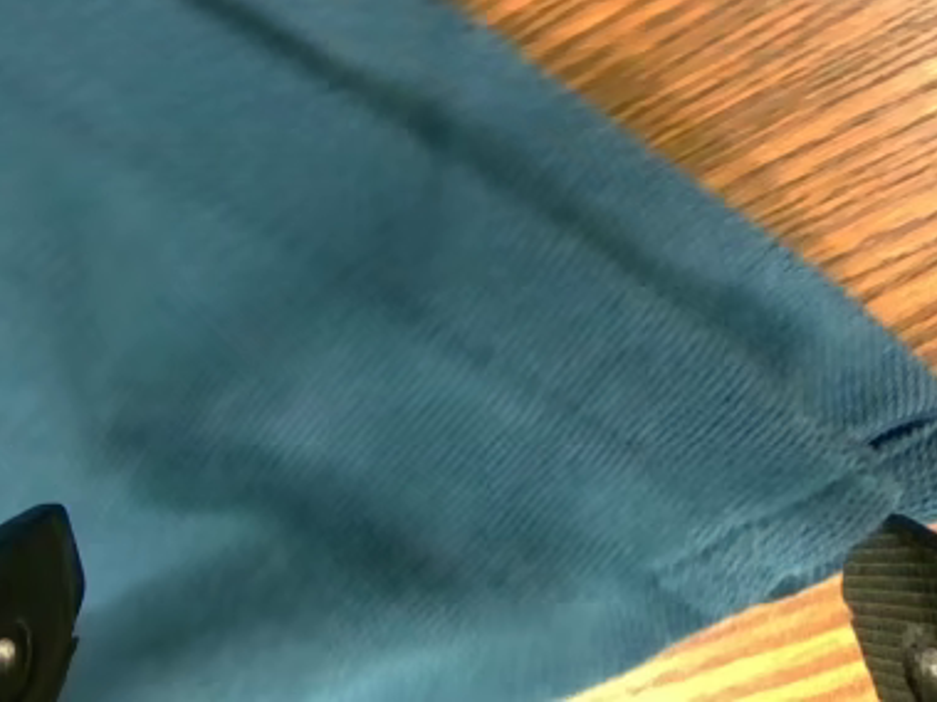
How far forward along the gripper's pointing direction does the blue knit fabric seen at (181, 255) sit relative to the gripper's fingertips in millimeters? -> 9
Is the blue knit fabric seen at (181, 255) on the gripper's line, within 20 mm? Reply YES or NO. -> NO.
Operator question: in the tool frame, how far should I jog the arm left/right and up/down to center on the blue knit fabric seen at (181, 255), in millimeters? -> 33 left, 34 up
